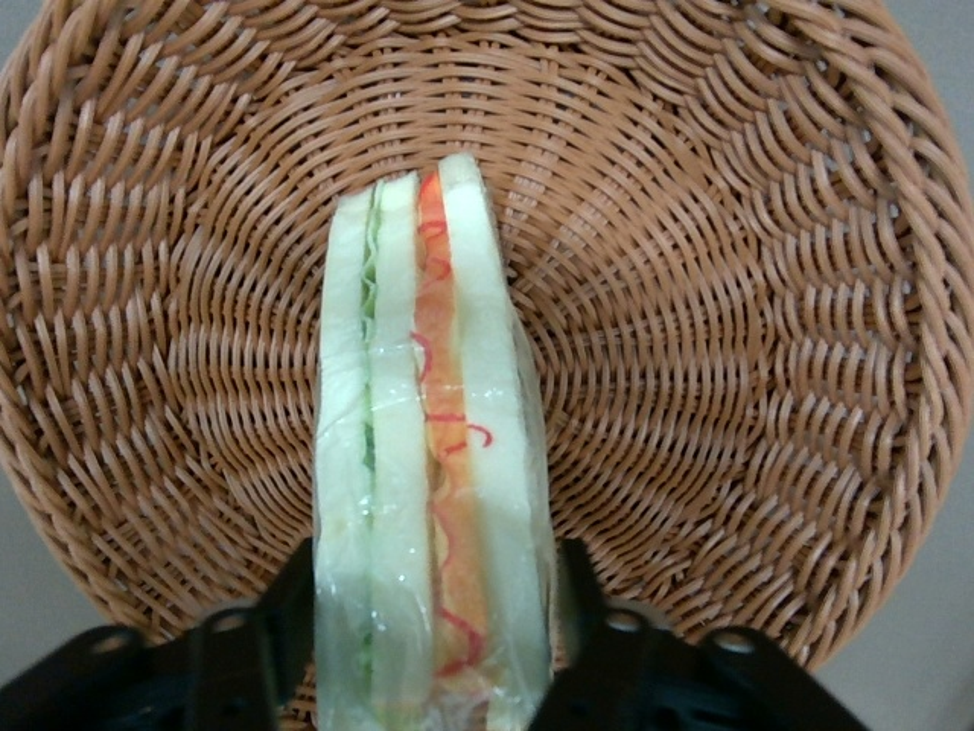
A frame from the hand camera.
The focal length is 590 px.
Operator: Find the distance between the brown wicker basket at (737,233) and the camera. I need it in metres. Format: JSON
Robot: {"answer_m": 0.192}
